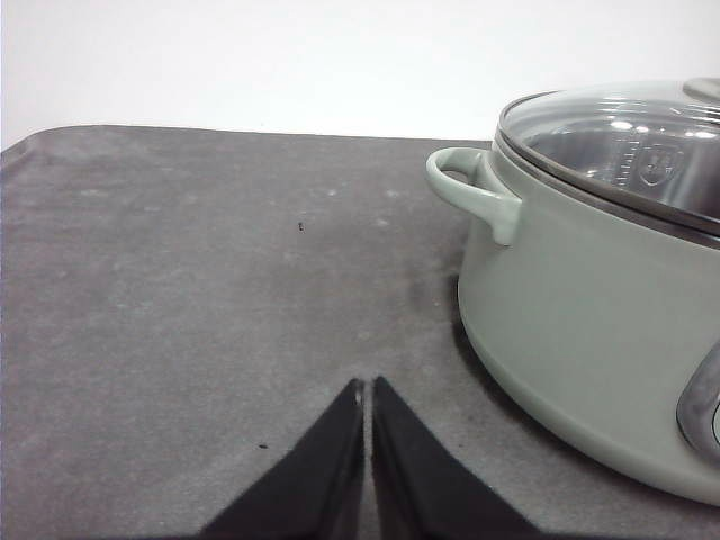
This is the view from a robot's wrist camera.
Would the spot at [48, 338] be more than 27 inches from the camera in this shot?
No

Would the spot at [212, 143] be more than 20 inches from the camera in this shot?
Yes

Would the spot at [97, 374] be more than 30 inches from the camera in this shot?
No

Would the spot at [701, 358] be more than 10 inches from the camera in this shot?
No

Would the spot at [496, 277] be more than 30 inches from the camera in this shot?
No

